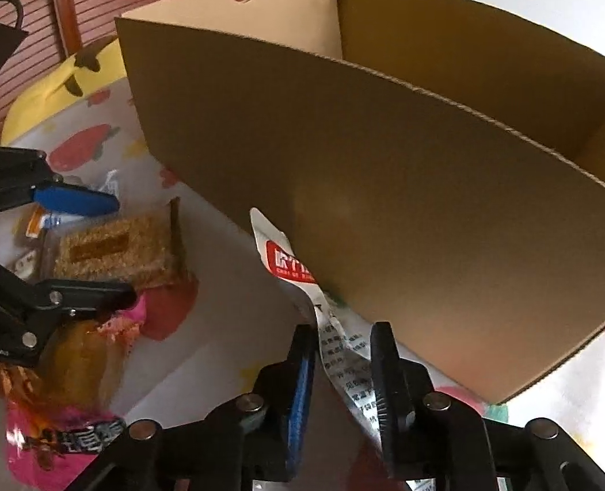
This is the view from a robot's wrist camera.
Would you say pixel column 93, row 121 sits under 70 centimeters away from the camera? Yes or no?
Yes
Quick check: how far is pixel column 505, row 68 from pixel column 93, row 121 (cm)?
roughly 40.6 centimeters
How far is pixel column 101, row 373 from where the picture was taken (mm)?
Around 129 millimeters.
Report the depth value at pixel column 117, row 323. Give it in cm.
That's 14.6 centimeters.
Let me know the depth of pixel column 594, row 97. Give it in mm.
184 millimeters from the camera.
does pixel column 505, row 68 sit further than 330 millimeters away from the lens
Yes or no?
No
